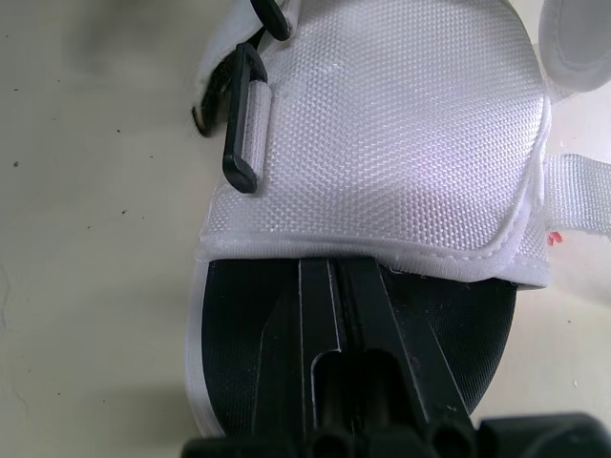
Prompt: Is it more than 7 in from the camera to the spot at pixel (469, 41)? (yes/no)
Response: No.

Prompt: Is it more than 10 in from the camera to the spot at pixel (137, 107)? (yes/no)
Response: No.

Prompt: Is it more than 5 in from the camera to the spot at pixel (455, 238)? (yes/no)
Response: No.

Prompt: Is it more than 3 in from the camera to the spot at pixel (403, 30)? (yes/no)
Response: Yes.

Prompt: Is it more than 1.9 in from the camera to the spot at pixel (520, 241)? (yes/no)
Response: Yes.

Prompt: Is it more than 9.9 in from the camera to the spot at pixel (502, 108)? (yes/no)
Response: No.

